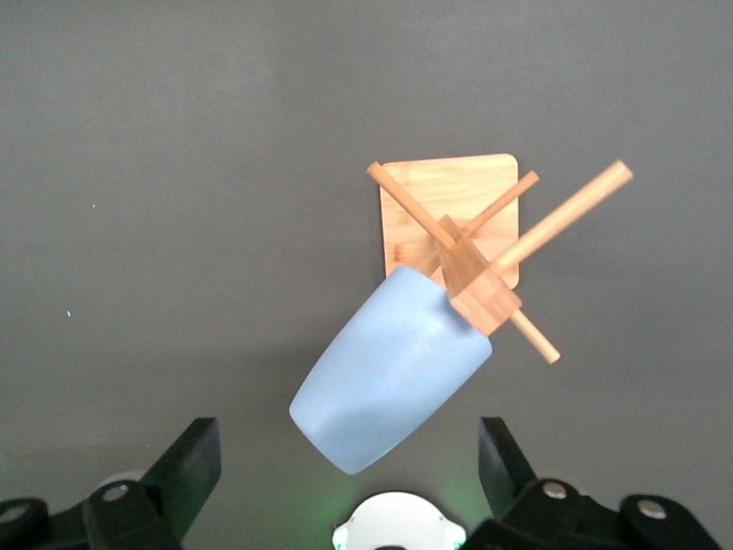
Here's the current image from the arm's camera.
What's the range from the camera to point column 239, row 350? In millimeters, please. 603 millimeters
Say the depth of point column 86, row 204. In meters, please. 0.58 meters
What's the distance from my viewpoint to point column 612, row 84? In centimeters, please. 49 centimeters
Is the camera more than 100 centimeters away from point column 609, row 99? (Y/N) N
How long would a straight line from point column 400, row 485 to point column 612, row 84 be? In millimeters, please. 573 millimeters
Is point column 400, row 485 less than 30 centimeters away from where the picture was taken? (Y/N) N
